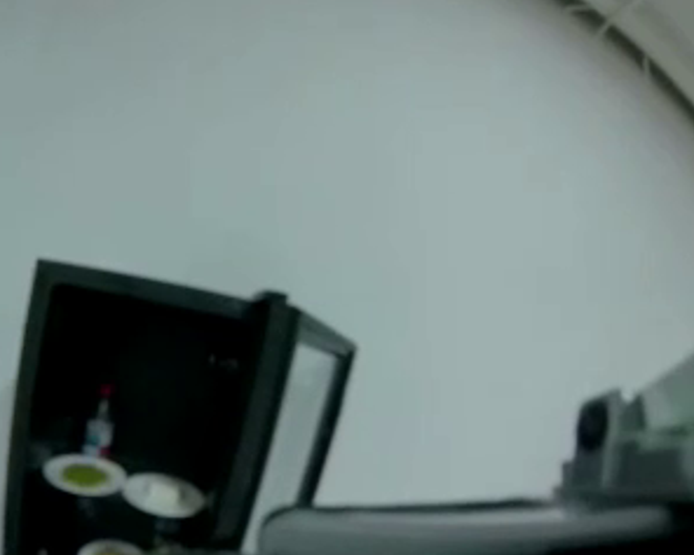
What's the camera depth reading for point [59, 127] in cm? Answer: ~72.1 cm.
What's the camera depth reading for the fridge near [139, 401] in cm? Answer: ~65.4 cm.
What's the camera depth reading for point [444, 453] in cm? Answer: ~94.1 cm.
